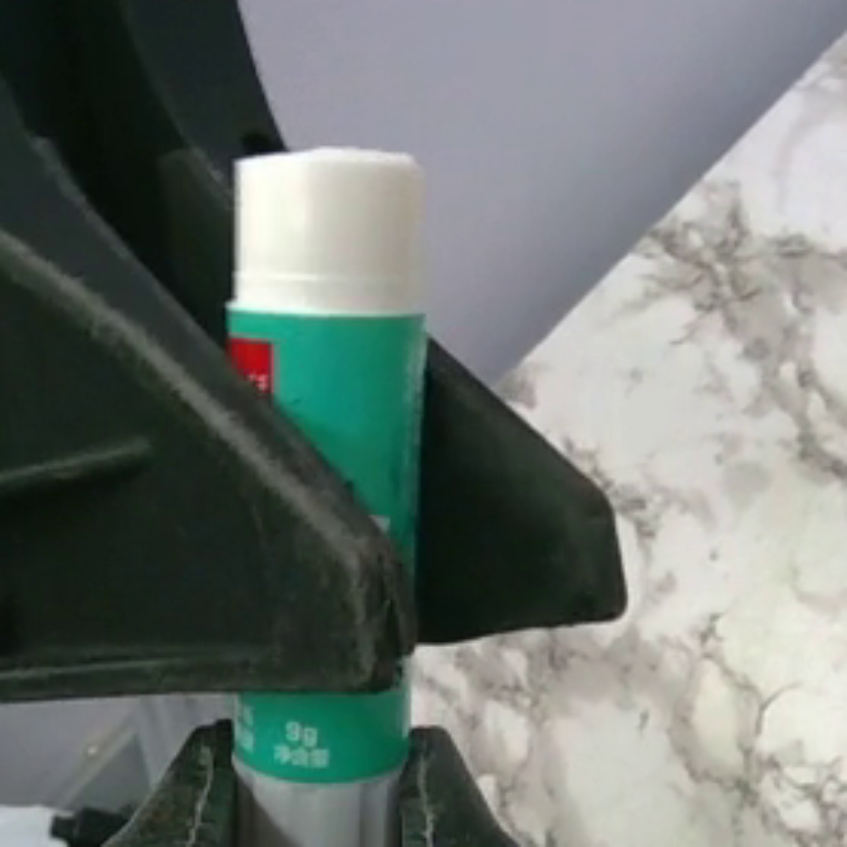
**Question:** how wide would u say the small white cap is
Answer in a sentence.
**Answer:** A grasp on the small white cap requires a jaw opening of about 1.7 centimetres.

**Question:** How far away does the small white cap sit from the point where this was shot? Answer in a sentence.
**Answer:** From where the picture was taken, the small white cap is about 10.8 centimetres away.

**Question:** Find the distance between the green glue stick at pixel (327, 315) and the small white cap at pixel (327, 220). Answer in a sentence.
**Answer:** The vector from the green glue stick at pixel (327, 315) to the small white cap at pixel (327, 220) has a length of 0.8 centimetres.

